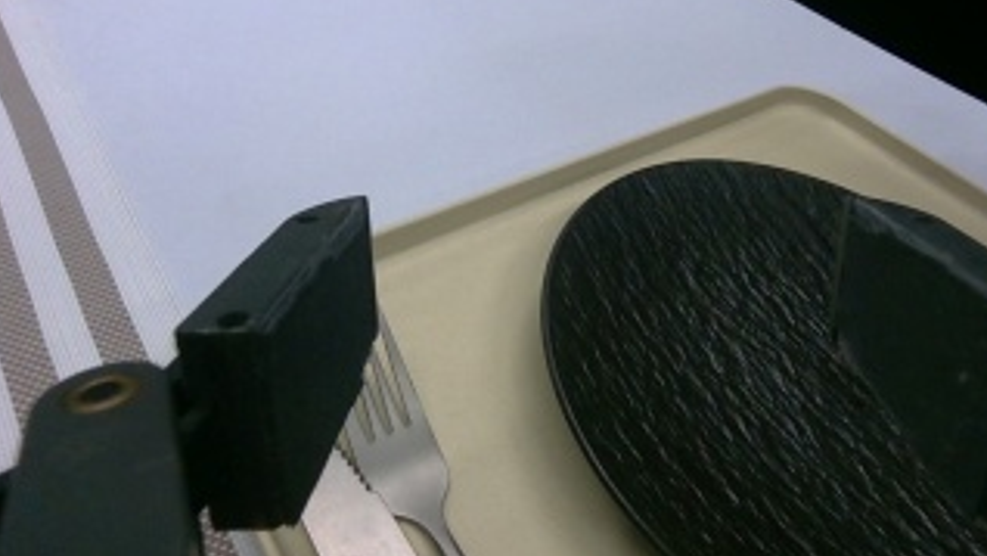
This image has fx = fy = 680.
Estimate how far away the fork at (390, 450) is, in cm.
19.5
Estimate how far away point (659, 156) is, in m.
0.357
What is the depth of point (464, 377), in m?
0.225
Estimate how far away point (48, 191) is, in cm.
25.0
